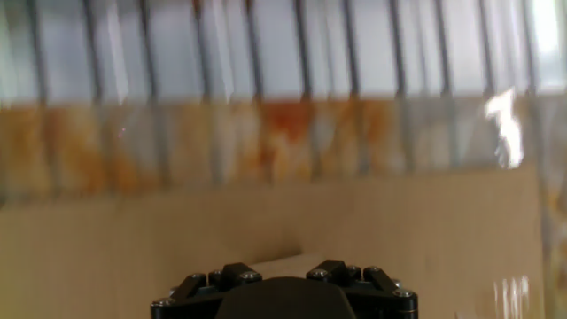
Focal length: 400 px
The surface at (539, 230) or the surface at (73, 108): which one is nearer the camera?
the surface at (73, 108)
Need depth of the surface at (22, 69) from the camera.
0.298m
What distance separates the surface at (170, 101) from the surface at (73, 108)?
0.071m
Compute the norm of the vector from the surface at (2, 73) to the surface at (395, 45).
0.307m
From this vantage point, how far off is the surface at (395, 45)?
0.338m
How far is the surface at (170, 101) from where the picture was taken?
0.312m
